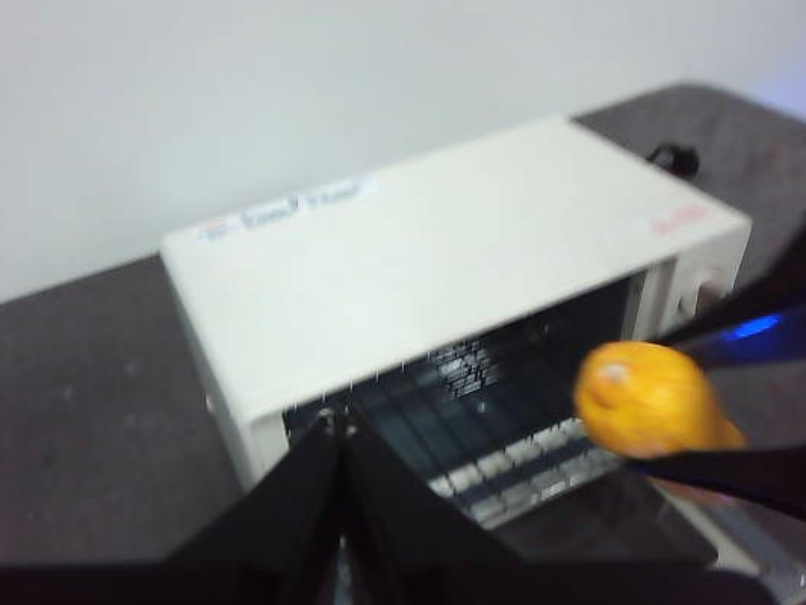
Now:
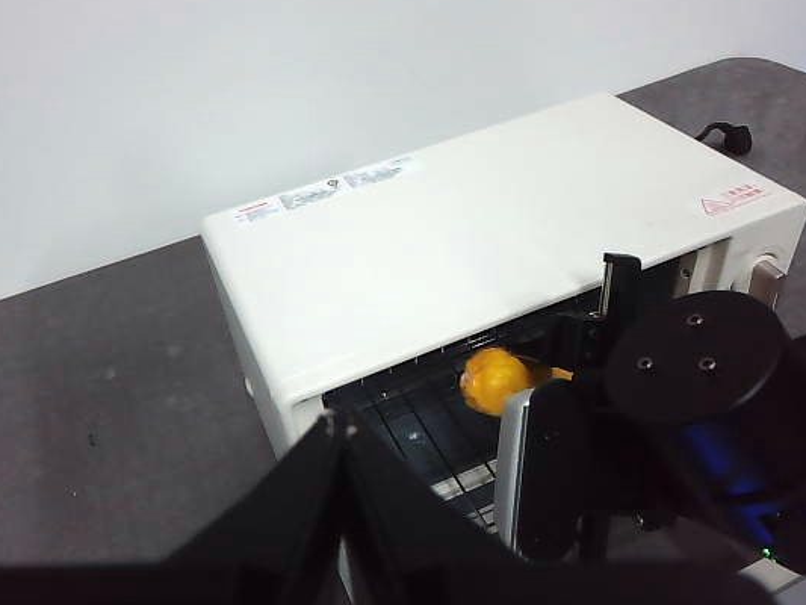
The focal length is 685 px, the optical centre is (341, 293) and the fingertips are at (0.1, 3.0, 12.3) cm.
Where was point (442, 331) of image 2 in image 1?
[401, 348]
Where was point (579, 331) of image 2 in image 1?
[533, 351]
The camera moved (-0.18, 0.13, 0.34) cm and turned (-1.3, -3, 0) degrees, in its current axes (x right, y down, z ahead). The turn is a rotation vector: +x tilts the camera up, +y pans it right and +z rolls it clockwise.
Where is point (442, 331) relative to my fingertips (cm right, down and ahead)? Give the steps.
In image 1: (401, 348)
Lens distortion: small
Without the rotation = (401, 348) rotated by (1.3, 3, 0) degrees = (437, 333)
Disparity in x = 437 - 442 = -5 px, too small to triangulate
Depth ≈ 38.2 cm
Right of the camera = (x - centre x) × depth / focal length = (442 - 341) × 38.2 / 685 = 5.6 cm
Down from the camera = (y - centre y) × depth / focal length = (331 - 293) × 38.2 / 685 = 2.1 cm
Offset = (right, down, depth) - fingertips = (5.6, 2.1, 38.2) - (0.1, 3.0, 12.3) = (5.5, -0.9, 25.9) cm
Is that point where the fingertips would close? no
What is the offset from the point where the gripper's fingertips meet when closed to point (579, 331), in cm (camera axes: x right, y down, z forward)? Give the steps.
In image 1: (533, 351)
Lens distortion: small
Without the rotation = (533, 351) rotated by (1.3, 3, 0) degrees = (572, 336)
Disparity in x = 572 - 579 = -7 px, too small to triangulate
Depth ≈ 31.6 cm
Right of the camera = (x - centre x) × depth / focal length = (579 - 341) × 31.6 / 685 = 11.0 cm
Down from the camera = (y - centre y) × depth / focal length = (331 - 293) × 31.6 / 685 = 1.8 cm
Offset = (right, down, depth) - fingertips = (11.0, 1.8, 31.6) - (0.1, 3.0, 12.3) = (10.9, -1.2, 19.3) cm
Is that point where the fingertips would close? no
